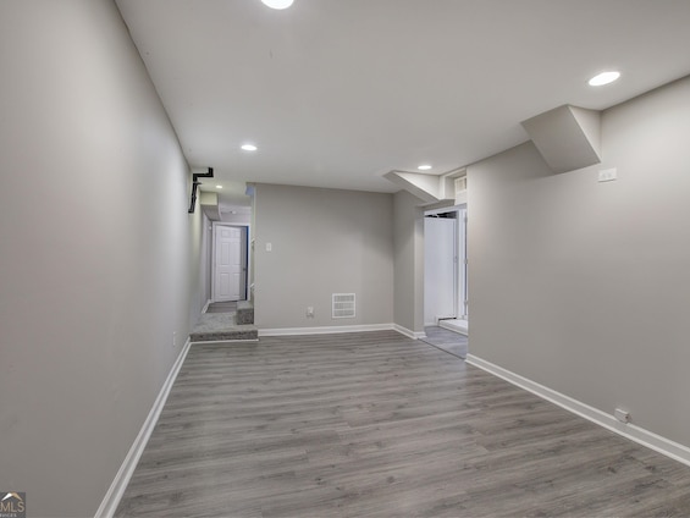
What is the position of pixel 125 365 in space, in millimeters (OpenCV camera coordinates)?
(-1184, 575, 1671)

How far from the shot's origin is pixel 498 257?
3.48 m

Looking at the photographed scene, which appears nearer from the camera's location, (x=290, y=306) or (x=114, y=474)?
(x=114, y=474)

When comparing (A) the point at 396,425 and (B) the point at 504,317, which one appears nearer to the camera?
(A) the point at 396,425

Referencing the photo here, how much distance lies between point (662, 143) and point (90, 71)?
327 cm

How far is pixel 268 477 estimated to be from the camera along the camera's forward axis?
1806mm

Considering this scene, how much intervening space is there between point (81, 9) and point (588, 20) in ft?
7.25

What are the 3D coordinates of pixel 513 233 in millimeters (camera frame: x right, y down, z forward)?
(1734, -256, 3288)

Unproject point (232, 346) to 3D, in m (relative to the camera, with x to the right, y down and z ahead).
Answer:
(-1.61, 1.25, 4.48)

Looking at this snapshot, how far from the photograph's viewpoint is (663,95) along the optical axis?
214 cm

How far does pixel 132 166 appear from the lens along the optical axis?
1738 millimetres

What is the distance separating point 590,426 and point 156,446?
3131 millimetres

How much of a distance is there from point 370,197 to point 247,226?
4.71 meters

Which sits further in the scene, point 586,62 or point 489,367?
point 489,367

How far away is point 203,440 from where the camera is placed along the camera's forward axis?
2.15 m

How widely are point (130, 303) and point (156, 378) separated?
3.40 ft

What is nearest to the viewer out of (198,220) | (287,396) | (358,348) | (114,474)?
(114,474)

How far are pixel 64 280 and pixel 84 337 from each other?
28 centimetres

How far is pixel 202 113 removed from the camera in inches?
101

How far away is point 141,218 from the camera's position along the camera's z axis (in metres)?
1.91

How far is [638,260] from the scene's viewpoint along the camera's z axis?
2276mm

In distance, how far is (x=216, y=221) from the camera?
343 inches

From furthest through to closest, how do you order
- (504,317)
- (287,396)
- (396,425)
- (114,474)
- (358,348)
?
(358,348) → (504,317) → (287,396) → (396,425) → (114,474)
